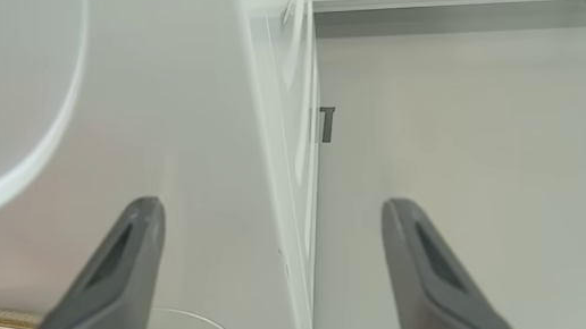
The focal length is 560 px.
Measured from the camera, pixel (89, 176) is 31.0 cm away.
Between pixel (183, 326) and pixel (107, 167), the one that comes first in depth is pixel (107, 167).
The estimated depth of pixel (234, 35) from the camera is 25.7 cm.
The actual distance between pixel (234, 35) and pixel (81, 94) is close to 8.5 cm.
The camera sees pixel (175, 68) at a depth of 26.7 cm.
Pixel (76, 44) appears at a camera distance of 26.8 cm.
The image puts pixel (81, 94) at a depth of 27.7 cm.
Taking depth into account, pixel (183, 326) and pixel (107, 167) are 16.0 cm apart.
